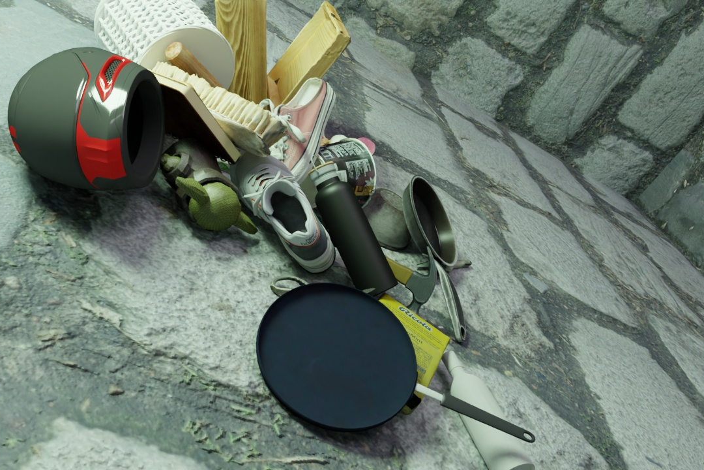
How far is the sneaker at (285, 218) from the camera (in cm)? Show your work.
Opposite edges: (240, 157), (334, 263)
True size parallel to the image plane: about 20.8 cm
Size in pixels = sqrt((334 - 240)^2 + (263 - 157)^2) = 142 px
Focal length: about 600 px
Distance from the camera = focal length * true size / size in pixels = 600 * 20.8 / 142 = 87.9 cm
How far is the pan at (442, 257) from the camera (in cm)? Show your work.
Opposite edges: (403, 191), (465, 337)
True size parallel to the image plane: about 28.9 cm
Size in pixels = sqrt((465 - 403)^2 + (337 - 191)^2) = 159 px
Distance from the camera = focal length * true size / size in pixels = 600 * 28.9 / 159 = 109.1 cm
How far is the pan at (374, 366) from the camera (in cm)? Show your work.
Opposite edges: (261, 321), (533, 441)
True size parallel to the image plane: about 35.8 cm
Size in pixels = sqrt((533 - 261)^2 + (441 - 321)^2) = 297 px
Distance from the camera = focal length * true size / size in pixels = 600 * 35.8 / 297 = 72.3 cm
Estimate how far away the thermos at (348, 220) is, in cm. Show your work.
Opposite edges: (319, 165), (380, 294)
True size parallel to the image plane: about 21.7 cm
Size in pixels = sqrt((380 - 319)^2 + (294 - 165)^2) = 143 px
Distance from the camera = focal length * true size / size in pixels = 600 * 21.7 / 143 = 91.0 cm
